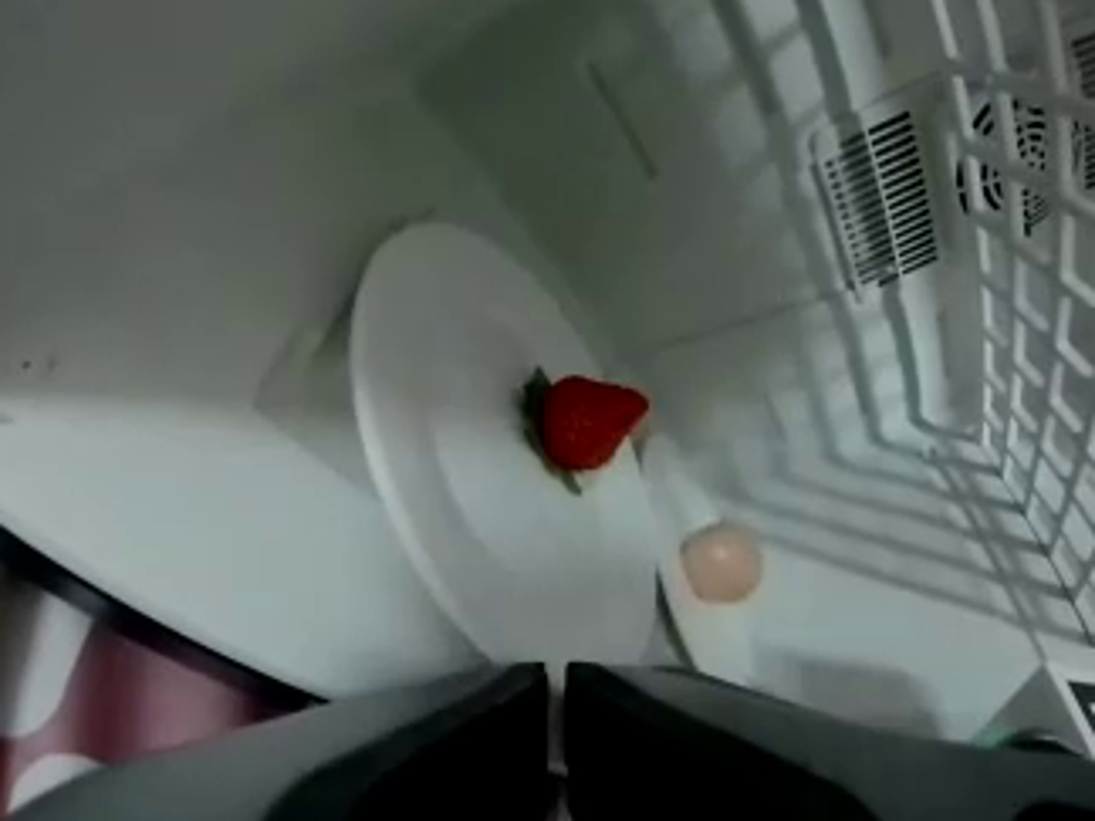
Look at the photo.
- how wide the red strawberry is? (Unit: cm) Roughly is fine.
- ~3 centimeters
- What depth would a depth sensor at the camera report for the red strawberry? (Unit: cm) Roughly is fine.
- ~16 centimeters
